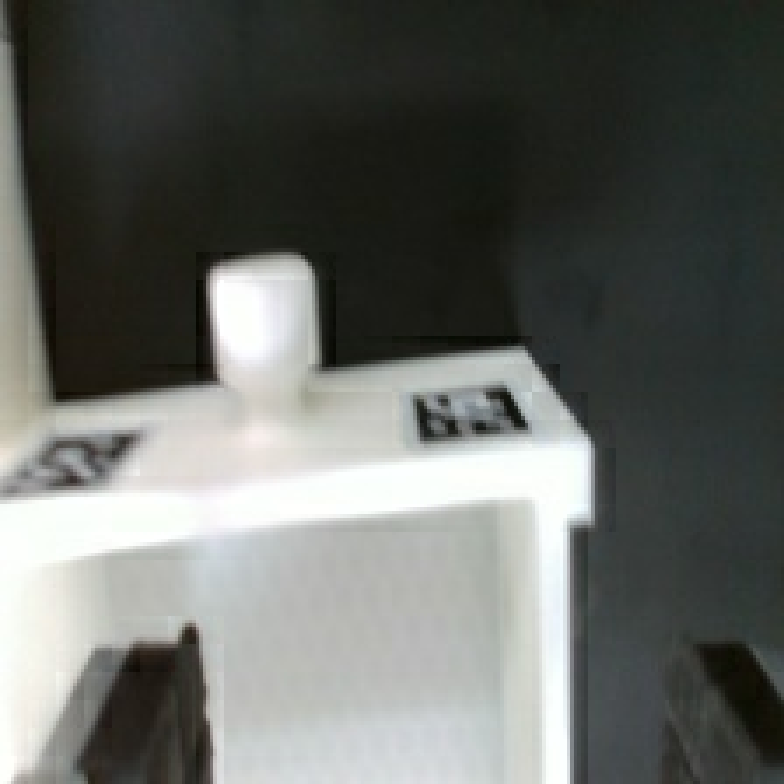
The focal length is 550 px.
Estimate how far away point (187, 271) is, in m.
0.13
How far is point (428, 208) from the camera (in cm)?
12.9
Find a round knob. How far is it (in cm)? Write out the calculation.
Position in the image: (264, 323)
Edges: (210, 337), (315, 331)
Size in the image = √((315 − 210)² + (337 − 331)²) = 105 px
Actual size ≈ 1.9 cm
Depth = focal length × actual size / size in the image = 550 × 1.9 / 105 = 10.0 cm
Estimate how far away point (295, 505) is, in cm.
9.3
